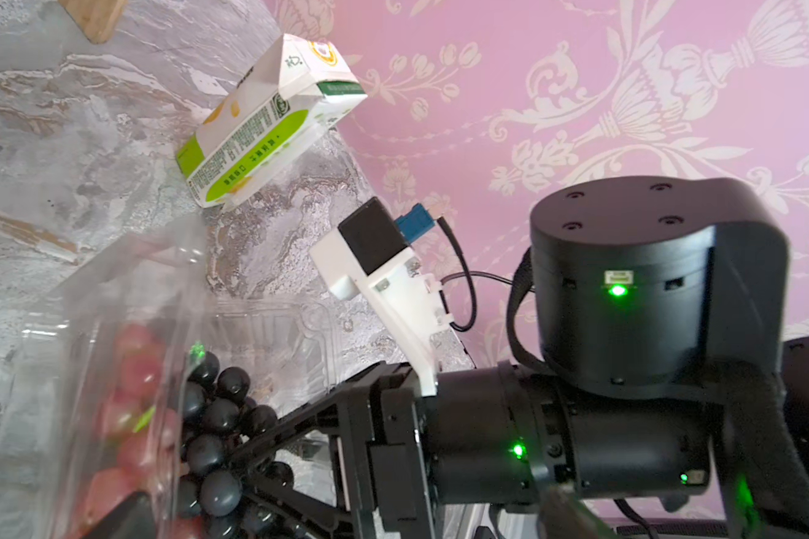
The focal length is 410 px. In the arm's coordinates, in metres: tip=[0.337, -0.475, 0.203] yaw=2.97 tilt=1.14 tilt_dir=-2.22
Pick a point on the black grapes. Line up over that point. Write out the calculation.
Black grapes: pixel (218, 491)
Where the gripper would land: (90, 504)
Error right in the image ≈ 0.040 m
Error up in the image ≈ 0.005 m
Image right, in the arm's axes = (cos(yaw), sin(yaw)) = (cos(2.97), sin(2.97)) = (-0.985, 0.171)
Image up, in the arm's axes = (-sin(yaw), cos(yaw)) = (-0.171, -0.985)
Move = error right * image right + error up * image up = 0.040 * (-0.985, 0.171) + 0.005 * (-0.171, -0.985) = (-0.040, 0.002) m
Target = tip + move = (0.337, -0.475) + (-0.040, 0.002) = (0.297, -0.473) m
Distance to move = sqrt((-0.040)^2 + 0.002^2) = 0.040 m
Lined up before the move (within 0.02 m)? 0.040 >= 0.02, so no
